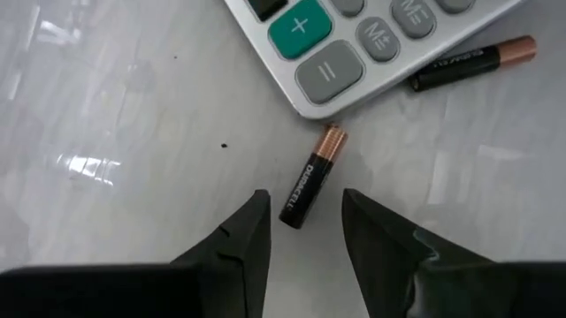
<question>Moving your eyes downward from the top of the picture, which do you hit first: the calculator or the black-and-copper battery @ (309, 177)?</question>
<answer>the calculator</answer>
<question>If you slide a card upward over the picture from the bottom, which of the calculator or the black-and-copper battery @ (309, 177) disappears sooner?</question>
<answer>the black-and-copper battery</answer>
